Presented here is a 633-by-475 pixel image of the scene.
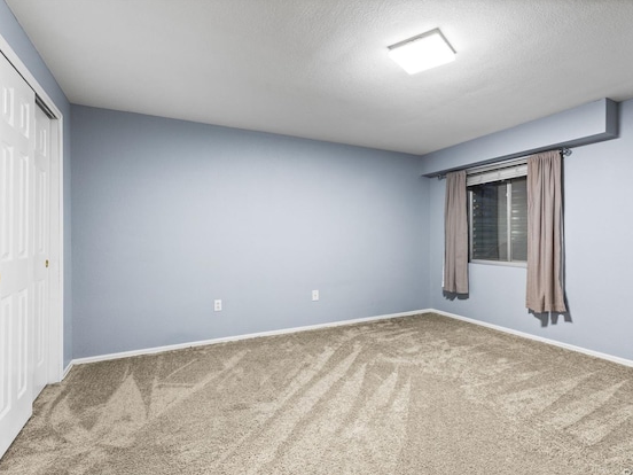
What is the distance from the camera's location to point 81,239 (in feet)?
11.0

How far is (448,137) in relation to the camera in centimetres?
431

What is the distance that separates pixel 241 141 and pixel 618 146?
3.83m

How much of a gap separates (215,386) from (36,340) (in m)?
1.34

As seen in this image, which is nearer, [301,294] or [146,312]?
[146,312]

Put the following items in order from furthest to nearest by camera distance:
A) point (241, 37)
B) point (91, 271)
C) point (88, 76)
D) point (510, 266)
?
point (510, 266) → point (91, 271) → point (88, 76) → point (241, 37)

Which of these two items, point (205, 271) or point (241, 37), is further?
point (205, 271)

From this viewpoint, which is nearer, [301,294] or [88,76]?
[88,76]

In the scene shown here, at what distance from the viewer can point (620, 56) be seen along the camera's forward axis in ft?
7.66

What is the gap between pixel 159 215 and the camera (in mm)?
3670

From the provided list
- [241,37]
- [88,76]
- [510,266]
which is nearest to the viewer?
[241,37]

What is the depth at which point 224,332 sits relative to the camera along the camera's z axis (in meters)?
3.92

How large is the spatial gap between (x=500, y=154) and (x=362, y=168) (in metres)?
1.74

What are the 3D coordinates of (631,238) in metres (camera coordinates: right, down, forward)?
(2.88, 0.00, 3.05)

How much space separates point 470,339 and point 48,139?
4501 millimetres

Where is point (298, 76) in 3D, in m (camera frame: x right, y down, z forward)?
(-0.13, -1.25, 2.72)

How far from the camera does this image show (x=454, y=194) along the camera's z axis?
16.0ft

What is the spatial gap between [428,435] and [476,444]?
26 cm

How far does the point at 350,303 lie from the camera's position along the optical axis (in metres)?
4.70

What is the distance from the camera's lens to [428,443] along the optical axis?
1.92 metres

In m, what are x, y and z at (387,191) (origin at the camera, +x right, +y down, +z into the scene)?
(1.04, -0.68, 5.04)

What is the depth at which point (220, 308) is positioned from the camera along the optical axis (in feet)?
12.8

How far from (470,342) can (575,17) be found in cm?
306
